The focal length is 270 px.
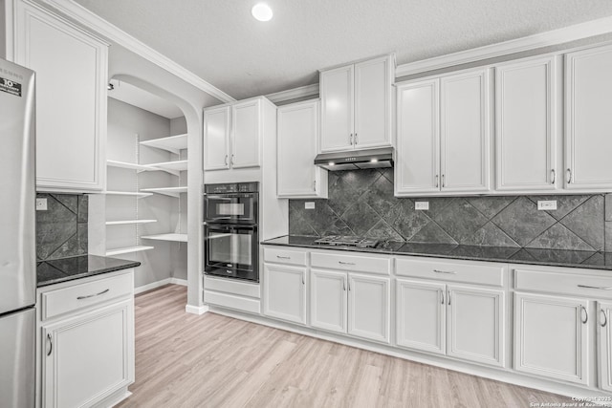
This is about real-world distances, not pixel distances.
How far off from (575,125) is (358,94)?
1741 mm

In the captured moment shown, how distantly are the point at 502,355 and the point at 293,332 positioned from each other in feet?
5.82

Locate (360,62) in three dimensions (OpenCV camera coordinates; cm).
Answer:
(55, -143, 268)

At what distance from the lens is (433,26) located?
216 cm

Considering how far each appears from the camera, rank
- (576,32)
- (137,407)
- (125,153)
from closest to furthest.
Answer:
(137,407) < (576,32) < (125,153)

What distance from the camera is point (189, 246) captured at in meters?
3.23

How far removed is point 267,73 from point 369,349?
2.99 meters

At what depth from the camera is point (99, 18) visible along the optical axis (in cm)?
207

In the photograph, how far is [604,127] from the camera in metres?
1.94

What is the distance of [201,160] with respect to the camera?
3217 mm

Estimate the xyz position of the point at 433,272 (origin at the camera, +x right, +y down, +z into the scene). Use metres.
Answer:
(1.03, 0.55, 2.13)

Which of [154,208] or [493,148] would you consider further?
[154,208]

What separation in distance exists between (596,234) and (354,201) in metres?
2.04

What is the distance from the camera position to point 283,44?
7.90 ft

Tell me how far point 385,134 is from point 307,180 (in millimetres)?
944

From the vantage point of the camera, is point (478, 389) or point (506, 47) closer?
point (478, 389)

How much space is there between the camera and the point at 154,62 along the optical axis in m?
2.57

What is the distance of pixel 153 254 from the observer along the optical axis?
4.13 m

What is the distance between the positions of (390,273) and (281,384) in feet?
3.97

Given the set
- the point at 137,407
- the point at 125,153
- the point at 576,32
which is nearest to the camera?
the point at 137,407

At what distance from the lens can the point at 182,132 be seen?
4.41 meters

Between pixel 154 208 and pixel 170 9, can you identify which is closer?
pixel 170 9

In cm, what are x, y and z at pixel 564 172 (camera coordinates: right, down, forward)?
(200, -24, 205)
